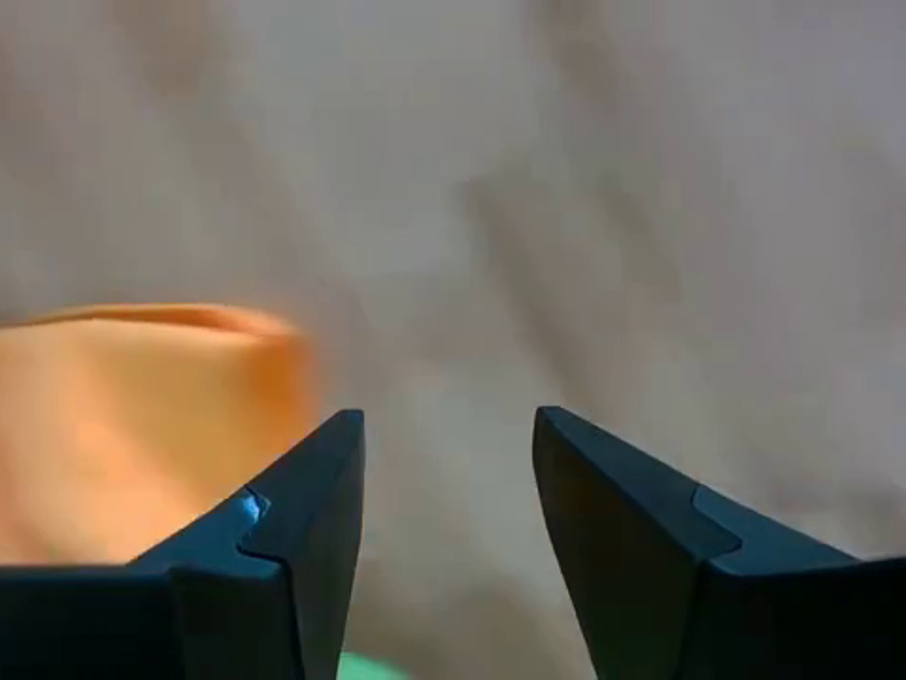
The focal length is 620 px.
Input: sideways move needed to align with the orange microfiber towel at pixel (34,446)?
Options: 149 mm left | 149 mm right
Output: 149 mm left
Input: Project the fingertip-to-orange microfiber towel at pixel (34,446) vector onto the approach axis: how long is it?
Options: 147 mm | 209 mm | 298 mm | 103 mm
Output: 103 mm
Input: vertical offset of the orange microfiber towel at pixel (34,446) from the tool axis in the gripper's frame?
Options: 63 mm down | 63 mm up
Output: 63 mm down
